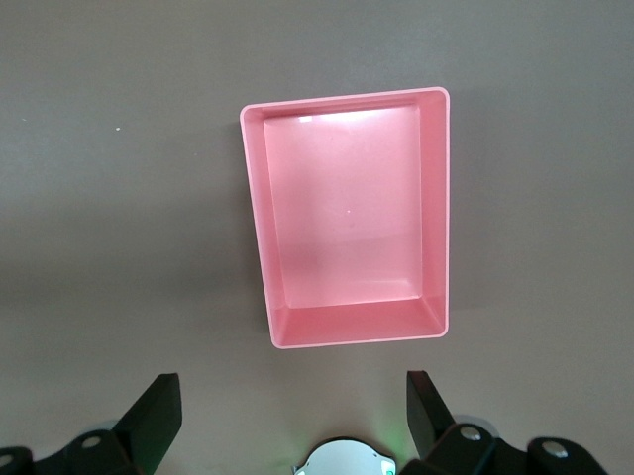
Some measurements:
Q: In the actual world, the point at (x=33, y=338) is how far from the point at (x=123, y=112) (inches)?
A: 16.5 inches
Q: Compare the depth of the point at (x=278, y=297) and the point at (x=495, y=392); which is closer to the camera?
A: the point at (x=278, y=297)
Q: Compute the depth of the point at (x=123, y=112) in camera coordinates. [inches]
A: 21.0 inches
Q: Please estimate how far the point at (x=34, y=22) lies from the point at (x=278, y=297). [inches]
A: 19.4 inches
